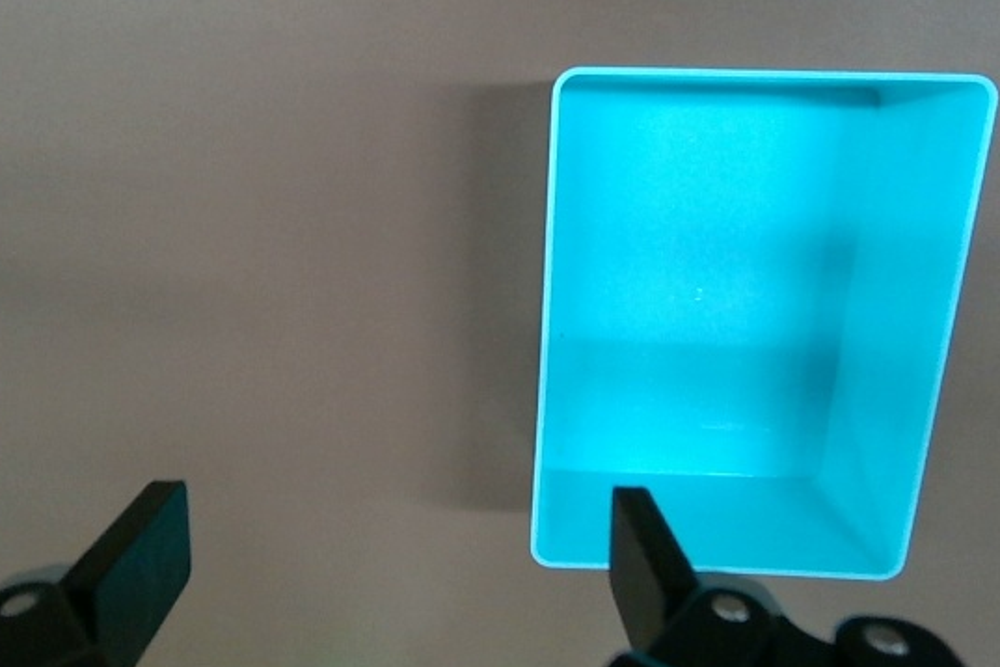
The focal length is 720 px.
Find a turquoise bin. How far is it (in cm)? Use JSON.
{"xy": [756, 245], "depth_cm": 50.9}
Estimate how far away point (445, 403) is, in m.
0.56
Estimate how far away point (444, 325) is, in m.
0.54
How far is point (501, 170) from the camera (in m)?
0.51
